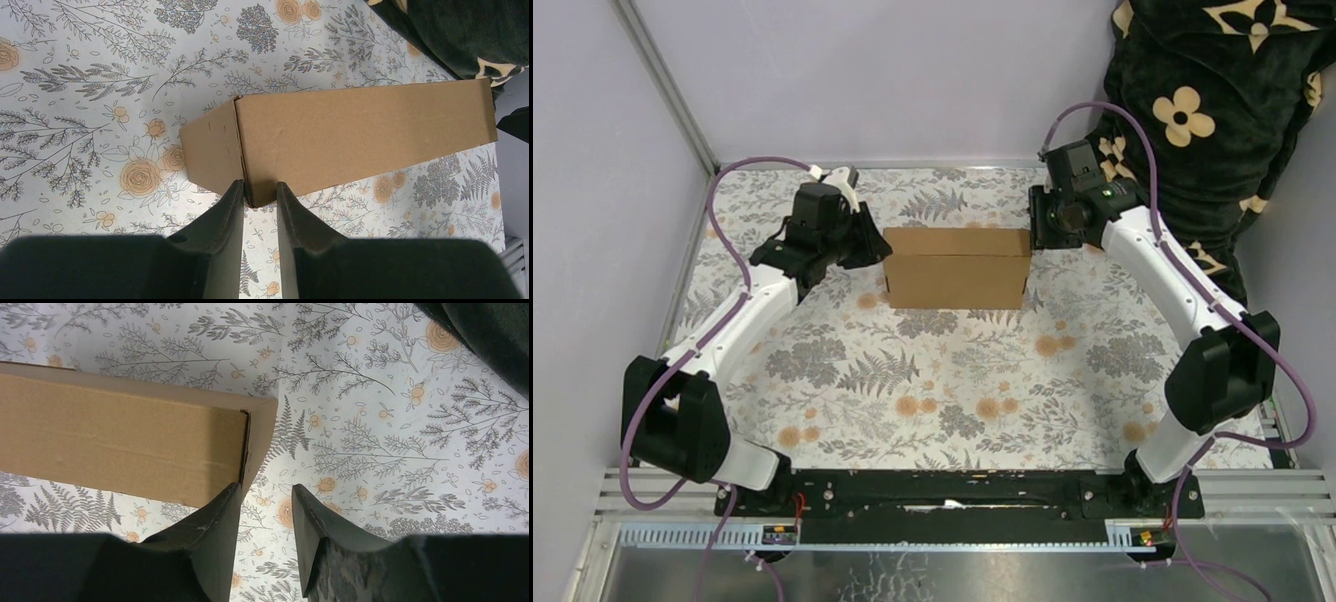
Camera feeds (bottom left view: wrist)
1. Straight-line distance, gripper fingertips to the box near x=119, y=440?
87 millimeters
